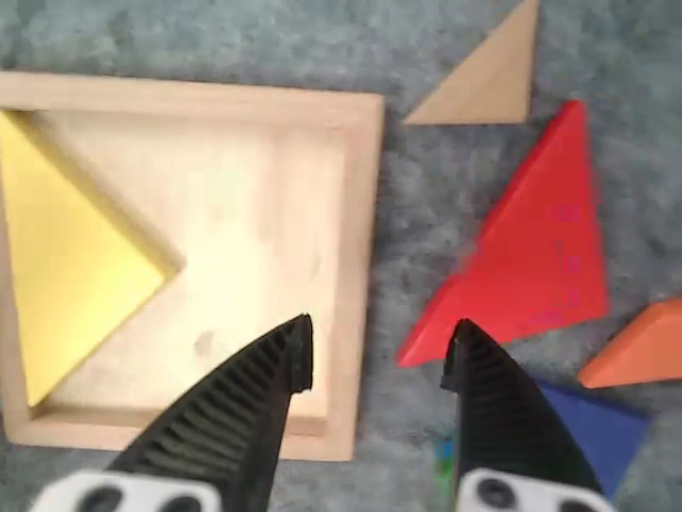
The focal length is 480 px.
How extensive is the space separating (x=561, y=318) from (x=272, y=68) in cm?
11.9

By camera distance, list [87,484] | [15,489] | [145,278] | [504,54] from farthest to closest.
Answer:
1. [15,489]
2. [145,278]
3. [504,54]
4. [87,484]

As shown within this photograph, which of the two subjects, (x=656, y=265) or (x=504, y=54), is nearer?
(x=504, y=54)

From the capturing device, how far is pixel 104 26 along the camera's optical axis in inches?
5.72

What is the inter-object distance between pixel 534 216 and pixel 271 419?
0.327 ft

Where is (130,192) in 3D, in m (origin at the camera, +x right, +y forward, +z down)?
(-0.066, 0.156, -0.019)

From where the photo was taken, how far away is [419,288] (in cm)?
16.2

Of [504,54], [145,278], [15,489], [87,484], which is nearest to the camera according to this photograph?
[87,484]

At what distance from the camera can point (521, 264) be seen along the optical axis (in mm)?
151

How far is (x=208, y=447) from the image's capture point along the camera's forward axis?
0.083 meters

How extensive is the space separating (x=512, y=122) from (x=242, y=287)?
99 mm

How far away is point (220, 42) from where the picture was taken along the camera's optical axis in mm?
145

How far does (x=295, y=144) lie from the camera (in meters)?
0.149

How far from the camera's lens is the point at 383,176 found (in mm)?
153

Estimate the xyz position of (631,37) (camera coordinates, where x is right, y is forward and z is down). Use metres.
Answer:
(0.085, 0.140, -0.061)

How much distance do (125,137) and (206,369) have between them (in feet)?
0.269

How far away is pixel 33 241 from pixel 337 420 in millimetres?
116

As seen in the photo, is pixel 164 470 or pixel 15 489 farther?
pixel 15 489

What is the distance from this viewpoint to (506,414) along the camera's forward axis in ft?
0.298

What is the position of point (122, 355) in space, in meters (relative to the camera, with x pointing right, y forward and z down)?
(-0.075, 0.171, 0.037)

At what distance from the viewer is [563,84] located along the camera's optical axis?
144mm

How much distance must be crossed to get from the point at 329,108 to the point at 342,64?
0.63 inches

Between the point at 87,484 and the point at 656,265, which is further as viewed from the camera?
the point at 656,265
